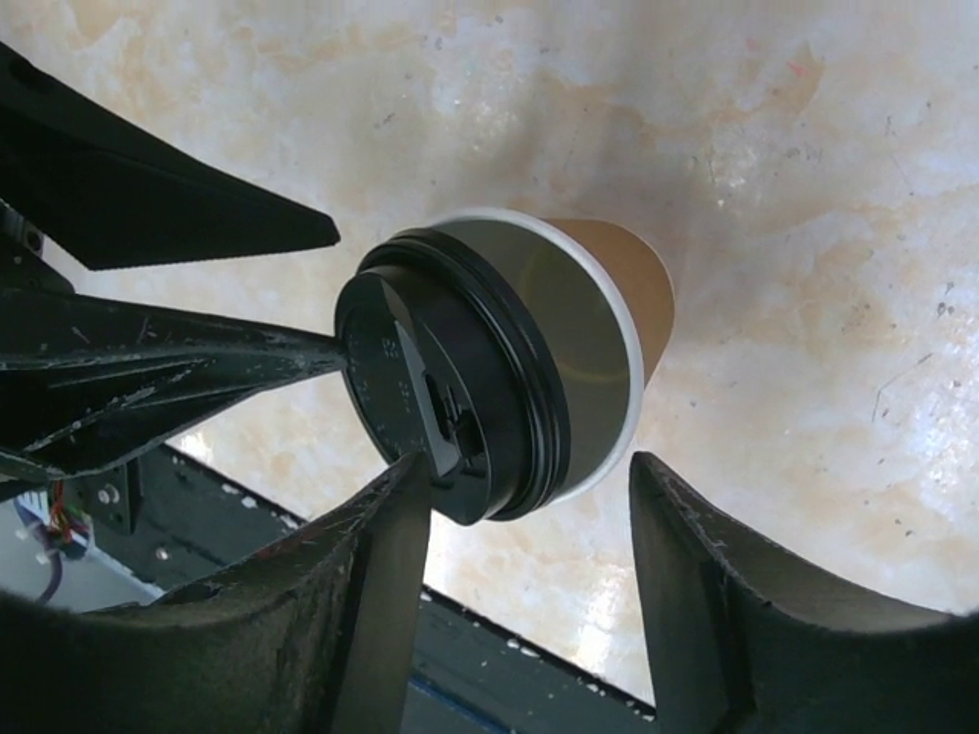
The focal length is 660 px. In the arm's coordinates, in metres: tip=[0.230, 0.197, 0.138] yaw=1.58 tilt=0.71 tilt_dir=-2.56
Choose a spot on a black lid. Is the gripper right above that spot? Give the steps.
Black lid: at (450, 373)
Spot straight below the gripper: (554, 442)
Offset right in the image ~ -0.021 m
Offset up in the image ~ 0.018 m
Image right, in the arm's axes = (cos(yaw), sin(yaw)) = (cos(1.58), sin(1.58)) = (-0.009, 1.000)
Image up, in the arm's axes = (-sin(yaw), cos(yaw)) = (-1.000, -0.009)
Move = offset right * image right + offset up * image up = -0.021 * (-0.009, 1.000) + 0.018 * (-1.000, -0.009) = (-0.018, -0.021) m
New position = tip + move = (0.230, 0.197) + (-0.018, -0.021) = (0.212, 0.176) m
Distance to move = sqrt((-0.018)**2 + (-0.021)**2) = 0.028 m
Lined up (within 0.02 m)? 0.028 >= 0.02, so no
